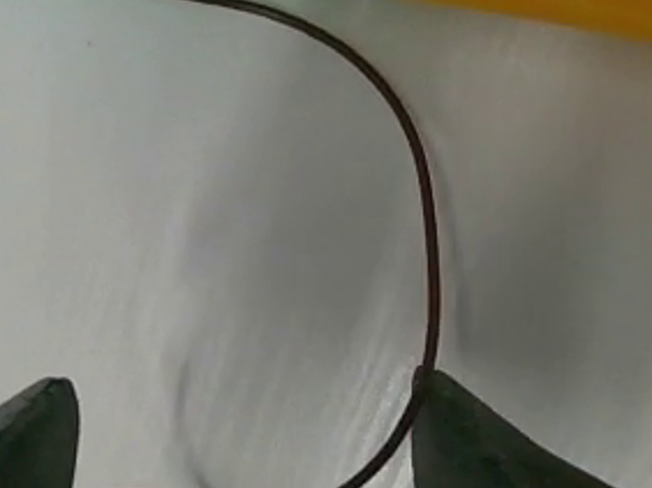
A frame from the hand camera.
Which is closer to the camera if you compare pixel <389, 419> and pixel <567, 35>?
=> The nearer one is pixel <567, 35>.
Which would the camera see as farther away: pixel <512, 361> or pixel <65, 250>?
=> Pixel <65, 250> is deeper.
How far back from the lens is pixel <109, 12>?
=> That's 6.6 inches.
